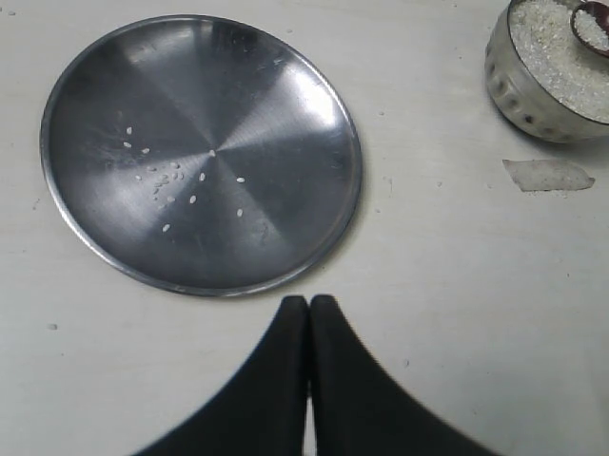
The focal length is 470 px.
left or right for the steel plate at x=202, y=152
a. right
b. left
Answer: b
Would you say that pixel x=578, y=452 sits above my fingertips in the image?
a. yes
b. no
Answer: b
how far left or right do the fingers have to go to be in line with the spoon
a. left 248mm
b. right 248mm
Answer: b
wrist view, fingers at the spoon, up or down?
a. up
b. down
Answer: a
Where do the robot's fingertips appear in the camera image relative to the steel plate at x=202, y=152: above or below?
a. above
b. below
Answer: b
